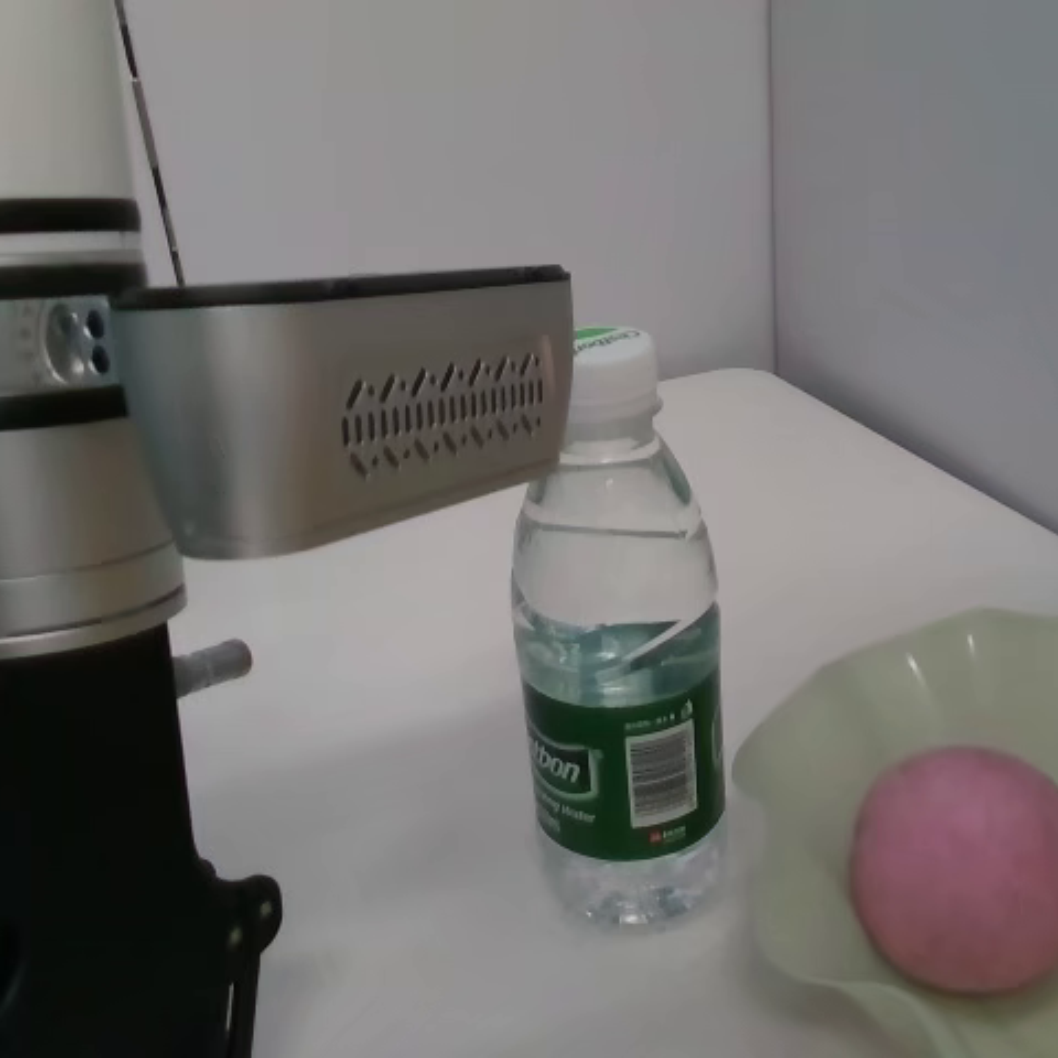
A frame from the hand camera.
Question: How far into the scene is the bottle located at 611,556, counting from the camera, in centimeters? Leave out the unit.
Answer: 36.6

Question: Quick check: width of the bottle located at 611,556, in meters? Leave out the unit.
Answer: 0.058

